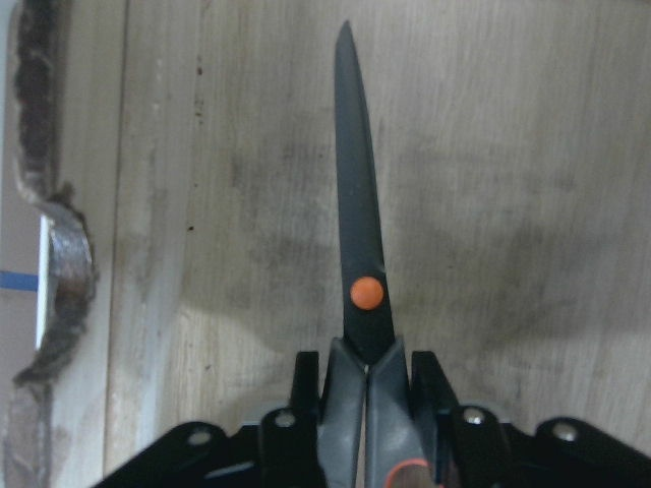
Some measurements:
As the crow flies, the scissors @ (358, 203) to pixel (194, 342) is 7.5 centimetres.
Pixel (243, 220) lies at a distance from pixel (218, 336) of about 4.1 centimetres.
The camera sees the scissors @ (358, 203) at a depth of 14.1 centimetres.
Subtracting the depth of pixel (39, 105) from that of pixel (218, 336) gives 6.9 centimetres.
